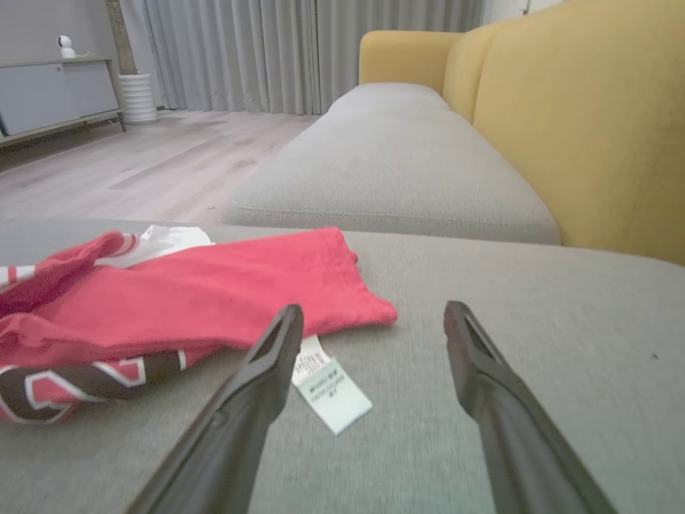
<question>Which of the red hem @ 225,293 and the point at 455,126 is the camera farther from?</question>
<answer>the point at 455,126</answer>
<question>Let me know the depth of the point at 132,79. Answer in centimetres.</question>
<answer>approx. 289.6 centimetres</answer>
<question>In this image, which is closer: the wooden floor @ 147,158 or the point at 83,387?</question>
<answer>the point at 83,387</answer>
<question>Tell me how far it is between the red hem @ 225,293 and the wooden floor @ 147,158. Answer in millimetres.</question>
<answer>approx. 2268 millimetres</answer>
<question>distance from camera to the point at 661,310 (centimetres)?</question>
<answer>approx. 25.7 centimetres</answer>
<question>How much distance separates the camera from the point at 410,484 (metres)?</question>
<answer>approx. 0.144 metres</answer>
